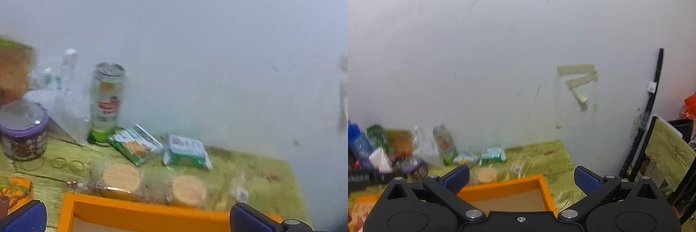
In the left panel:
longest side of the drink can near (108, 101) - 170 millimeters
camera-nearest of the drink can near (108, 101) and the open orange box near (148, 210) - the open orange box
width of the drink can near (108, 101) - 57 millimeters
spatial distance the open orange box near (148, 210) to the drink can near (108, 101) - 228 millimeters
